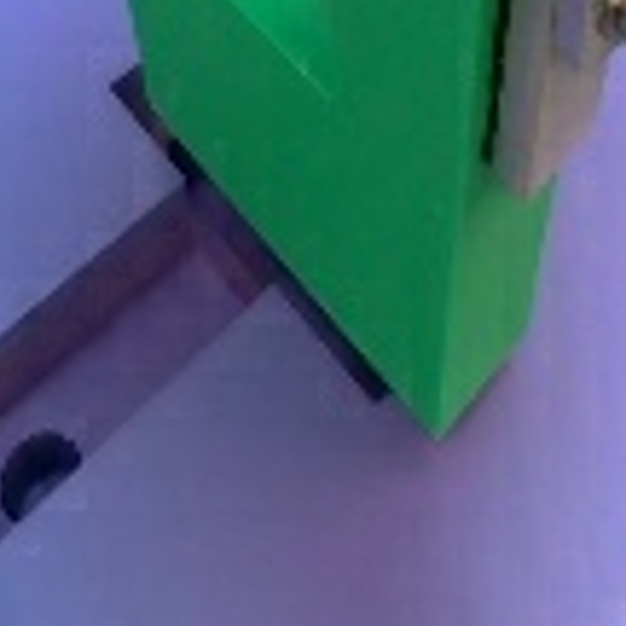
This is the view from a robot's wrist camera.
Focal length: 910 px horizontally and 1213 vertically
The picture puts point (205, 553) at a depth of 7.4 inches.
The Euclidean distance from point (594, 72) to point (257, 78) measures 2.7 inches.
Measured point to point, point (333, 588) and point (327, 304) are 1.7 inches apart.
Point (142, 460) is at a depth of 7.7 inches.
